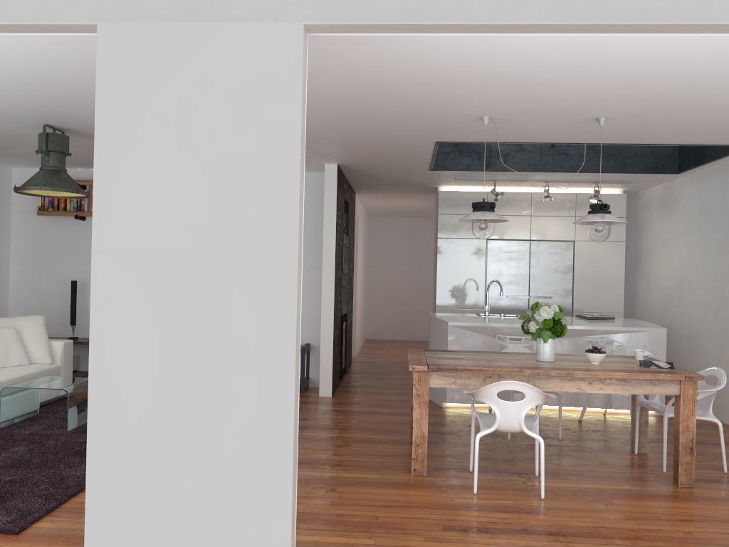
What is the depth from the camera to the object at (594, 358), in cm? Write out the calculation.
Edges: (584, 353), (605, 354)
True span across the line of sight ≈ 14.8 cm
Span in the image = sqrt((605 - 584)^2 + (354 - 353)^2) = 21 px
Focal length ≈ 630 px
Depth = focal length * true span / span in the image = 630 * 14.8 / 21 = 444.0 cm
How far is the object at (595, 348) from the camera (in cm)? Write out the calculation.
Edges: (585, 350), (606, 351)
True span across the line of sight ≈ 15.0 cm
Span in the image = sqrt((606 - 585)^2 + (351 - 350)^2) = 21 px
Depth = focal length * true span / span in the image = 630 * 15.0 / 21 = 450.0 cm
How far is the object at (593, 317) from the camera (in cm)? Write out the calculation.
Edges: (575, 316), (615, 316)
True span across the line of sight ≈ 42.7 cm
Span in the image = 615 - 575 = 40 px
Depth = focal length * true span / span in the image = 630 * 42.7 / 40 = 672.5 cm
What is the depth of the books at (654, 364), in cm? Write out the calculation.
Edges: (638, 363), (674, 366)
True span across the line of sight ≈ 25.4 cm
Span in the image = sqrt((674 - 638)^2 + (366 - 363)^2) = 36 px
Depth = focal length * true span / span in the image = 630 * 25.4 / 36 = 444.5 cm
